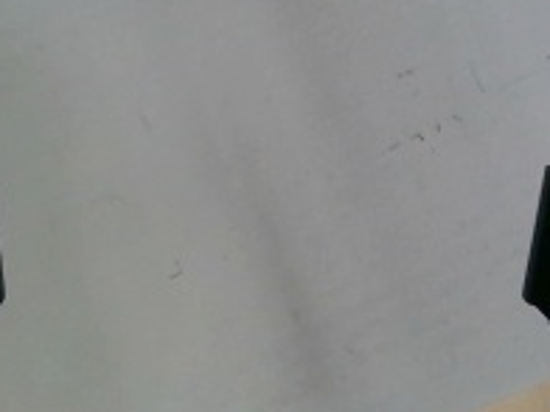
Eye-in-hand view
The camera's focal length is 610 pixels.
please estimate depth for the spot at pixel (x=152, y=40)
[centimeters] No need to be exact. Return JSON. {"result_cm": 25}
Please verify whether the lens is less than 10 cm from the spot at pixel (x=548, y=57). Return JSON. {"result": false}
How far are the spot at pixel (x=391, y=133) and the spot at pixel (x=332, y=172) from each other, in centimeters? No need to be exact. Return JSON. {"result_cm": 3}
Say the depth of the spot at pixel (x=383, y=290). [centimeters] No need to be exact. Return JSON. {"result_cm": 27}
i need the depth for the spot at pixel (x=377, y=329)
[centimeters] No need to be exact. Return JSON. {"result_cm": 27}
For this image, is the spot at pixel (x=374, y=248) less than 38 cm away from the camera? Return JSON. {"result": true}
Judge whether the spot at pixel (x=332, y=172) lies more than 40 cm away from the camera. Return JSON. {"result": false}
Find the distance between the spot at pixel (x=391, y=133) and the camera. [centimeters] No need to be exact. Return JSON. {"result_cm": 27}
